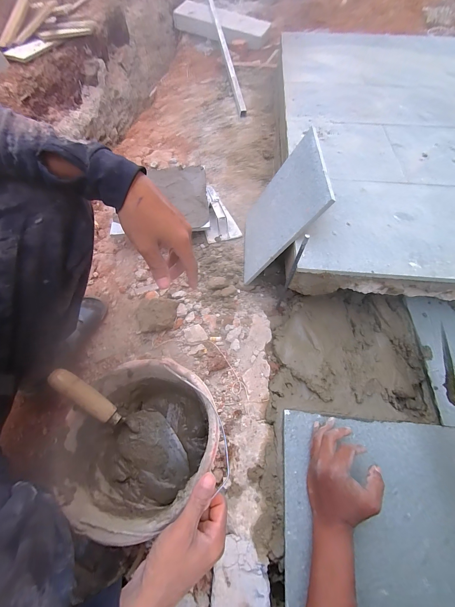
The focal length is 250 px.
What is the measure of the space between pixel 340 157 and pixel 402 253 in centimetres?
35.9

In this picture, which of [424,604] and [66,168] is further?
[424,604]

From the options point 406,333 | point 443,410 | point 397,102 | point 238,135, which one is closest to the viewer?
point 443,410

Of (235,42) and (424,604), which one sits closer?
(424,604)

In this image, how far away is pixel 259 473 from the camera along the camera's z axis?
444 mm

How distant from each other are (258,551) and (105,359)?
482 millimetres

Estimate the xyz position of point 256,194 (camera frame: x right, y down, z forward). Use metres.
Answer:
(0.102, -0.391, 0.891)

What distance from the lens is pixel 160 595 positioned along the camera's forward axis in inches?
9.29

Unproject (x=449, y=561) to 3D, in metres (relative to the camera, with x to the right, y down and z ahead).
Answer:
(0.346, 0.401, 0.388)

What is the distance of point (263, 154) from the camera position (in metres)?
1.031

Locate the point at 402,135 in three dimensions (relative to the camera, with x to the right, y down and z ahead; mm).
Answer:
(536, -517, 766)

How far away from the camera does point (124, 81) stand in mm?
2078

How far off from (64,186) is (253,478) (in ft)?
1.690

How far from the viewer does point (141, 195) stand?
26.2 centimetres

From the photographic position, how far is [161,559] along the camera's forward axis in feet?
0.819

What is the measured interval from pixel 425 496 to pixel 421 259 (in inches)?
16.94

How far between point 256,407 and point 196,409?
4.95 inches

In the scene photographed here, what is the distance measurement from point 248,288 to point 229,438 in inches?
14.21

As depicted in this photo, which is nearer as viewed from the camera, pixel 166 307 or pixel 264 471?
pixel 264 471

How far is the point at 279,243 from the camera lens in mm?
563

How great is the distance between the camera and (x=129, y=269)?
0.762 m

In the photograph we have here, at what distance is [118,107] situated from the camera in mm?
2072

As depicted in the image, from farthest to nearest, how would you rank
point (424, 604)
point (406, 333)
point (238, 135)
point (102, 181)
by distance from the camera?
point (238, 135) → point (406, 333) → point (424, 604) → point (102, 181)
